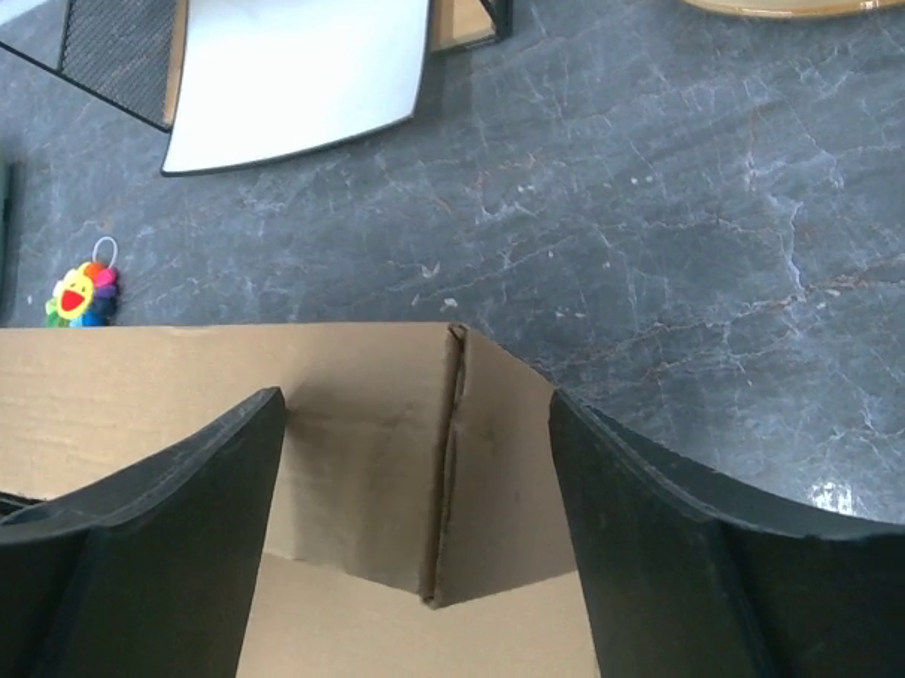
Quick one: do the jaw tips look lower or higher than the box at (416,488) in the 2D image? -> Higher
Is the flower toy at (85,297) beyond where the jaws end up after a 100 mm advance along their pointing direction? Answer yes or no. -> Yes
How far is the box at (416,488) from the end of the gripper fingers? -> 2.3 cm
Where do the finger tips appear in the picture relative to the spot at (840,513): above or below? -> Above
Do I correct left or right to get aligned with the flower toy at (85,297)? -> Left
